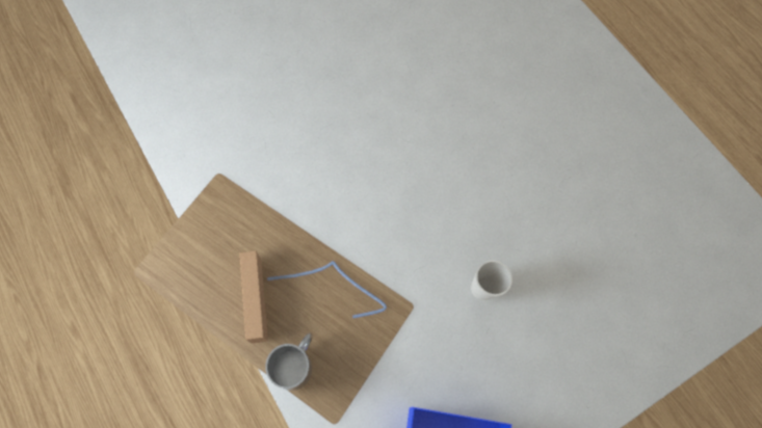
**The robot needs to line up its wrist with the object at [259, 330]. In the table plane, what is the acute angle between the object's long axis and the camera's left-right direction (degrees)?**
Approximately 81 deg.

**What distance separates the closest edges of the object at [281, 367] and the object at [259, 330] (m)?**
Approximately 0.034 meters.

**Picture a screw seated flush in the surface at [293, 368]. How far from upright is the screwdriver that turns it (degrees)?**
Approximately 0 deg.

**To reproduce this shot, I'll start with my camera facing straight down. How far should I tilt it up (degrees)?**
Approximately 19 deg.

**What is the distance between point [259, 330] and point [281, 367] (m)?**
Approximately 0.094 meters.

